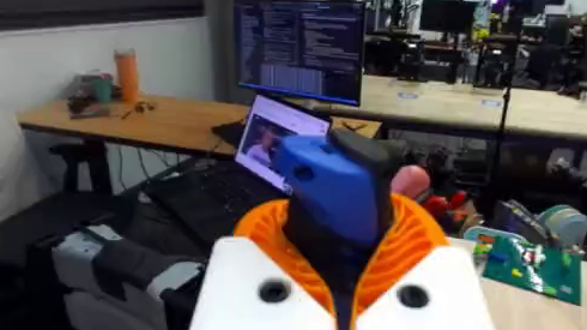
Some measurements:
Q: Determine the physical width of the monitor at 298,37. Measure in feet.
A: 1.1 feet
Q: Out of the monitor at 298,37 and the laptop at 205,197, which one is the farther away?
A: the monitor
